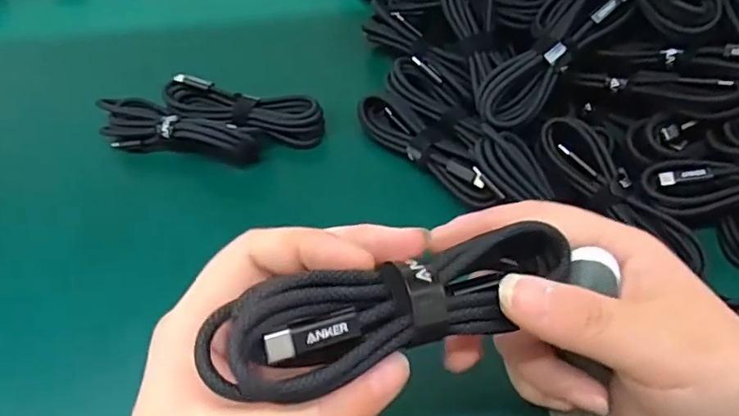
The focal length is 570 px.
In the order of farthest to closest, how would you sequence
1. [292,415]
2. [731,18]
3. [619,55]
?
[619,55] > [731,18] > [292,415]

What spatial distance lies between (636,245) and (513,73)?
0.519 ft

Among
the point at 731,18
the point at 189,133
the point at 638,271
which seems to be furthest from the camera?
the point at 189,133

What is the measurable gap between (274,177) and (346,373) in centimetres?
25.4

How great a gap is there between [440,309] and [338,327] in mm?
33

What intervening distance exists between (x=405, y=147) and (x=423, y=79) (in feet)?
0.180

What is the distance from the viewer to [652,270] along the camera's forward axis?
19.0cm

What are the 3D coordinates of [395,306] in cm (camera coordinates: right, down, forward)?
(0.7, 2.8, 16.4)

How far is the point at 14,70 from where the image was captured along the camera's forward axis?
65.1cm

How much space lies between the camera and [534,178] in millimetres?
309

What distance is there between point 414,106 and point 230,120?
12.3cm

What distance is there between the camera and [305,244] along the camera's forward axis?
0.170 meters

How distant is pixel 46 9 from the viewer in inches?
20.80

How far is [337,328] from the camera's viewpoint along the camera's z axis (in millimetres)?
156

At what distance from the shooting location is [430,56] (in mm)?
388

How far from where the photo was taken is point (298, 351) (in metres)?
0.151

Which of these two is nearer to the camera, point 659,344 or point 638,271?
point 659,344

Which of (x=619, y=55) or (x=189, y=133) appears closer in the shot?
(x=619, y=55)

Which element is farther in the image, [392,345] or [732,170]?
[732,170]

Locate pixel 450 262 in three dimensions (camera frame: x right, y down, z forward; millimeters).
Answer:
(25, 17, 177)

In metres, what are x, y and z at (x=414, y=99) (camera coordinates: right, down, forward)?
(0.029, -0.072, 0.374)

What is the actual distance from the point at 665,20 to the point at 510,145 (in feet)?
0.339

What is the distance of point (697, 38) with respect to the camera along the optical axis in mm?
308
